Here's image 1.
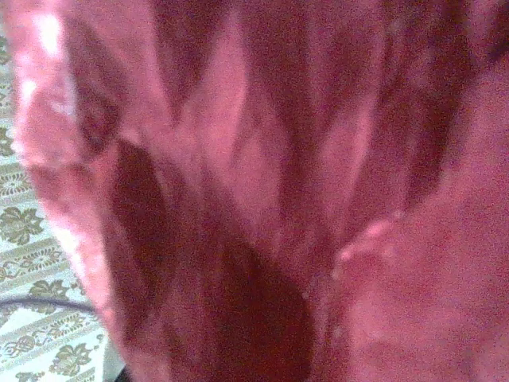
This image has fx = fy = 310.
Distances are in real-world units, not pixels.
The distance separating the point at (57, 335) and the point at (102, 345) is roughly 8.8 cm.
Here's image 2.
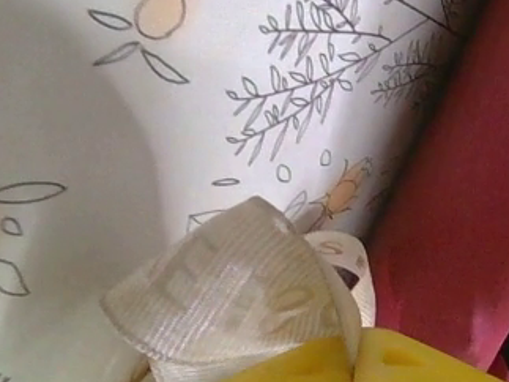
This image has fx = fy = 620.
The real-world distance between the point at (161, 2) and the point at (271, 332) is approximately 5.2 cm.
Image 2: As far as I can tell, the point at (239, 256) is 10.2 cm from the camera.
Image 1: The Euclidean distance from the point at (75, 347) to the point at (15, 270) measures 19.3 cm.
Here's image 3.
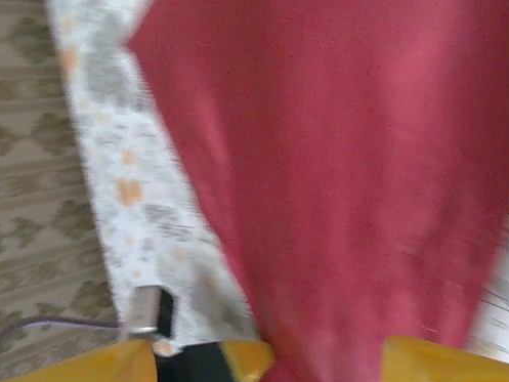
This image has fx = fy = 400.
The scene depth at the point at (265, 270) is 28.8 cm.
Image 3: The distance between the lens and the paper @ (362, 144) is 19.9 cm.
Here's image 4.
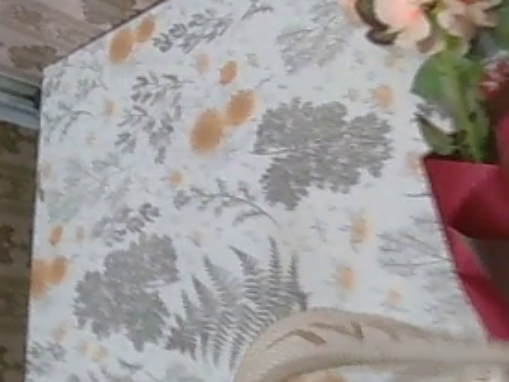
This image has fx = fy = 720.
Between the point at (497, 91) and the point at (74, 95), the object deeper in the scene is the point at (74, 95).
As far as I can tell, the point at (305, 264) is 53.9 cm from the camera.
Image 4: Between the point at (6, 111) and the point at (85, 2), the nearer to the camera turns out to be the point at (85, 2).
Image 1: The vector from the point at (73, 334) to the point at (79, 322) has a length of 2.4 cm.
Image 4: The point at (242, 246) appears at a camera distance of 58.5 cm.
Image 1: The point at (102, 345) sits 62.9 cm from the camera.
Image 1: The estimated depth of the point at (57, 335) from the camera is 58.2 cm.
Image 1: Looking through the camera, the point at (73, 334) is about 59.8 cm away.
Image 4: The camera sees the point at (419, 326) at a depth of 46.7 cm.
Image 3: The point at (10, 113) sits 61.1 cm from the camera.
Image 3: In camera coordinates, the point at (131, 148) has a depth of 45.5 cm.
